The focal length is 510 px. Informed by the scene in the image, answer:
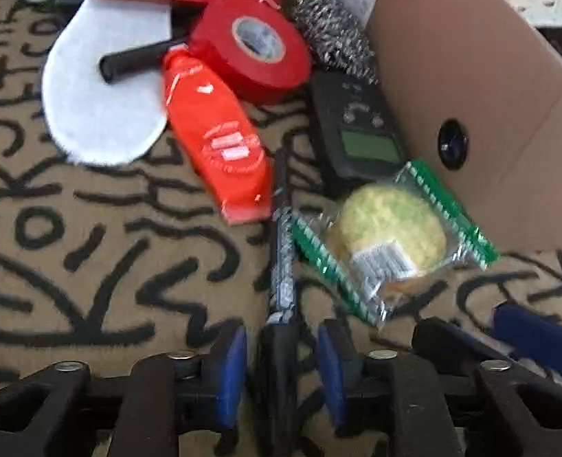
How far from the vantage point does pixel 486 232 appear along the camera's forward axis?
241 millimetres

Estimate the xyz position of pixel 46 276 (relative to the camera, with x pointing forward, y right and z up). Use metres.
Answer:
(0.181, -0.090, -0.019)

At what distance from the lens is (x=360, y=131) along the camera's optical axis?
267 millimetres

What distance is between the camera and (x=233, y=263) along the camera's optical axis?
0.210m

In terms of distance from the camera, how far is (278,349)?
0.167 meters

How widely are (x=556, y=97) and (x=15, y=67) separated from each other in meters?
0.272

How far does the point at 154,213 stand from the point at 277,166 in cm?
6.5

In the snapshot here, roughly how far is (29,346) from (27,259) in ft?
0.125

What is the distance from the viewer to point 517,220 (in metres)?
0.238

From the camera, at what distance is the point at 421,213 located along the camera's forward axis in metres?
0.222

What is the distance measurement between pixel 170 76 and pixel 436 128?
143mm

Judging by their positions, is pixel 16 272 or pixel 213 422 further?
pixel 16 272

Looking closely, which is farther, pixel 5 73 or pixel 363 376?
pixel 5 73

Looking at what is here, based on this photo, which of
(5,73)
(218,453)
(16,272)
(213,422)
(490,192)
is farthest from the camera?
(5,73)

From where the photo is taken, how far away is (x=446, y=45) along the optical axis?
0.243 meters

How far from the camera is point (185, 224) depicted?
0.216m

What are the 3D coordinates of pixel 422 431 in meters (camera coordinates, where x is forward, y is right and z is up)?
(0.073, 0.022, -0.032)

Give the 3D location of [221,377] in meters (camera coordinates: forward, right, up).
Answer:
(0.101, -0.012, -0.030)

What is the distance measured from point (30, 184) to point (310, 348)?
0.454ft

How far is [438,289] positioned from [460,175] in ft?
0.184

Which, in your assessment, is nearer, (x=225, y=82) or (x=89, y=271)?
(x=89, y=271)

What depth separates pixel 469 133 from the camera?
230 mm

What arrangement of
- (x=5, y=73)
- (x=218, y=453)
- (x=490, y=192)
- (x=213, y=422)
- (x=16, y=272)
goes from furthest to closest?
(x=5, y=73) → (x=490, y=192) → (x=16, y=272) → (x=218, y=453) → (x=213, y=422)
